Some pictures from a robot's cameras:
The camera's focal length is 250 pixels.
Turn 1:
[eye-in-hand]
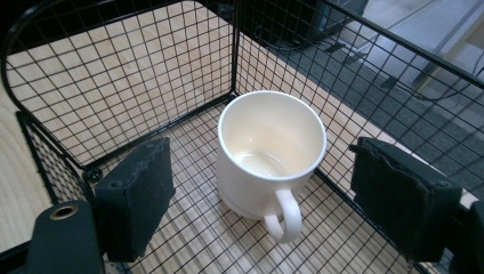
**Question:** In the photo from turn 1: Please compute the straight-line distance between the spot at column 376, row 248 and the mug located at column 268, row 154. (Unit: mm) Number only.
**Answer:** 133

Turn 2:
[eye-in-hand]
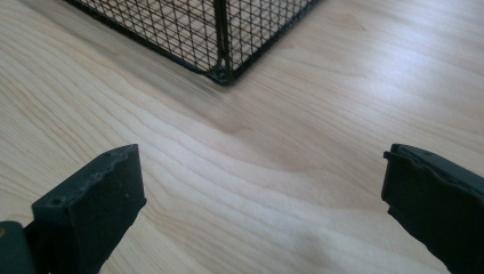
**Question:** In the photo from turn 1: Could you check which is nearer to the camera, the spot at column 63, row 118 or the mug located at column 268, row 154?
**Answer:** mug located at column 268, row 154

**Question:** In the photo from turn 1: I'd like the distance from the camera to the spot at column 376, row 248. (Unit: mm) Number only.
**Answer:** 230

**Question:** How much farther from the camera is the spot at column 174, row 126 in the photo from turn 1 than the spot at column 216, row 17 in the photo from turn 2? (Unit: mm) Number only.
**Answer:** 159

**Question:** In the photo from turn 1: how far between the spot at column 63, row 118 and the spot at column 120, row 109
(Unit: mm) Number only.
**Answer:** 65

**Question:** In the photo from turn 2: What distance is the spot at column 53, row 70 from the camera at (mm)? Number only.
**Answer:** 204

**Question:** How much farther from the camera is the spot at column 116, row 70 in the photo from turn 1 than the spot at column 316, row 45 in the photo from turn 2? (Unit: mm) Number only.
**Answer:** 139

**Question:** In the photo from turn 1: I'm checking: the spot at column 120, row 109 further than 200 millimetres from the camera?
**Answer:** Yes.

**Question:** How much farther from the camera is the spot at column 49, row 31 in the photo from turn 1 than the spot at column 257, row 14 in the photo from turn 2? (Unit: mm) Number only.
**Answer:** 217

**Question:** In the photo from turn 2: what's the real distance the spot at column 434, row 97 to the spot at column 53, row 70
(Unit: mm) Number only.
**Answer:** 304

